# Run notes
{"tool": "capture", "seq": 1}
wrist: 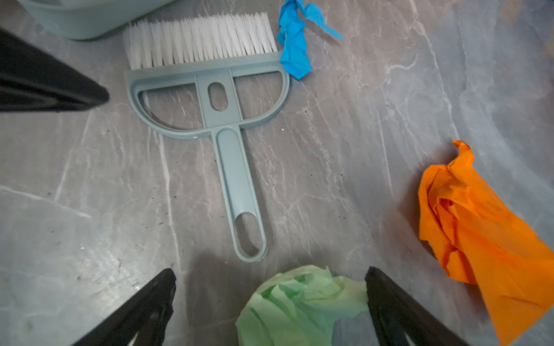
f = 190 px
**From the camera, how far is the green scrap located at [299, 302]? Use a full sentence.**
Seen from the camera, the green scrap located at [299, 302] lies at a depth of 3.9 inches.

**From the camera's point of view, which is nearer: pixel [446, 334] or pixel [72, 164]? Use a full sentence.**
Depth-wise, of pixel [446, 334] and pixel [72, 164], the nearer is pixel [446, 334].

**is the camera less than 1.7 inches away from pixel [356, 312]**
No.

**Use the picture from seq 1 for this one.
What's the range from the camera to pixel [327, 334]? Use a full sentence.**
Looking through the camera, pixel [327, 334] is about 4.0 inches away.

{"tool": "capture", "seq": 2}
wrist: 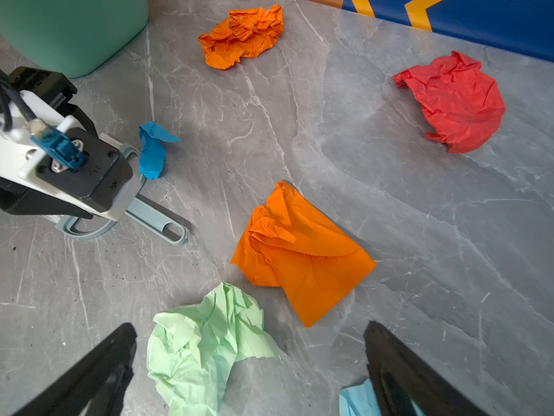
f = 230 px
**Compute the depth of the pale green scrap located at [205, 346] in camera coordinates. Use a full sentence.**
From the lens, the pale green scrap located at [205, 346] is about 6.2 inches away.

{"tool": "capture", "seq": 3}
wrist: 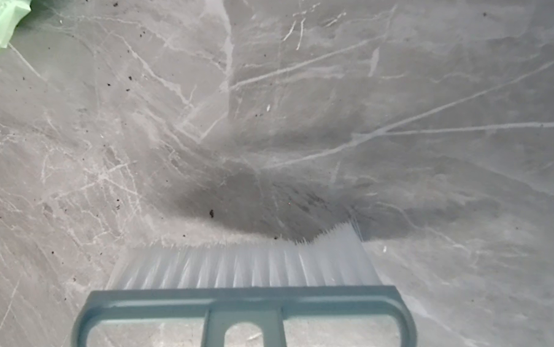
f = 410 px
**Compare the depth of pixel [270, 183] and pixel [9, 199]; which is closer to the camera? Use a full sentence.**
Comparing how far pixel [270, 183] and pixel [9, 199] are from the camera, the nearer is pixel [270, 183].

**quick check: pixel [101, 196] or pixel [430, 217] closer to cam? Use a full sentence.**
For pixel [101, 196] versus pixel [430, 217], closer to the camera is pixel [430, 217].

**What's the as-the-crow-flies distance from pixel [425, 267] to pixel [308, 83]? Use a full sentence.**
As the crow flies, pixel [425, 267] to pixel [308, 83] is 3.5 inches.

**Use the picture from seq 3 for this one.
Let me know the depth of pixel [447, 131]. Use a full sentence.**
Pixel [447, 131] is at a depth of 6.8 inches.

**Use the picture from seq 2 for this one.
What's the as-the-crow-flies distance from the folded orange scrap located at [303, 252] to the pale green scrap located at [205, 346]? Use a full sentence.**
Going straight from the folded orange scrap located at [303, 252] to the pale green scrap located at [205, 346] covers 3.9 inches.

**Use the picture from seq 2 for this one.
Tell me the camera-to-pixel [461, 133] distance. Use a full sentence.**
Relative to the camera, pixel [461, 133] sits at a depth of 9.2 inches.

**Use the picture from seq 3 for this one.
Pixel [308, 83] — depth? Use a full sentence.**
Seen from the camera, pixel [308, 83] lies at a depth of 7.3 inches.

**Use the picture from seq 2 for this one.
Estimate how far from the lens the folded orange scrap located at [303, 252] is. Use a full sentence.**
The folded orange scrap located at [303, 252] has a depth from the camera of 8.0 inches.

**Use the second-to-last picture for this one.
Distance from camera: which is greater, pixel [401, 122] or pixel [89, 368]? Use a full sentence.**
Of pixel [401, 122] and pixel [89, 368], the more distant from the viewpoint is pixel [401, 122].

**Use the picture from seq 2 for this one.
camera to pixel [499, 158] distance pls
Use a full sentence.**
Pixel [499, 158] lies at roughly 10.3 inches from the camera.

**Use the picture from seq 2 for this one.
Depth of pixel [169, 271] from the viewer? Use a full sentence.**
From the lens, pixel [169, 271] is about 8.2 inches away.

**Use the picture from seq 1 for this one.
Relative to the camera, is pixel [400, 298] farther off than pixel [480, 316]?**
No.

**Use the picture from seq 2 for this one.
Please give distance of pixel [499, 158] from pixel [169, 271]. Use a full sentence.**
Pixel [499, 158] and pixel [169, 271] sit about 13.5 inches from each other.

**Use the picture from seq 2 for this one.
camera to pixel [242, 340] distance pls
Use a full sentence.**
The distance from the camera to pixel [242, 340] is 7.3 inches.

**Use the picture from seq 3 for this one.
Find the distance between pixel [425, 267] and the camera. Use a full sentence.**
The estimated depth of pixel [425, 267] from the camera is 6.9 inches.

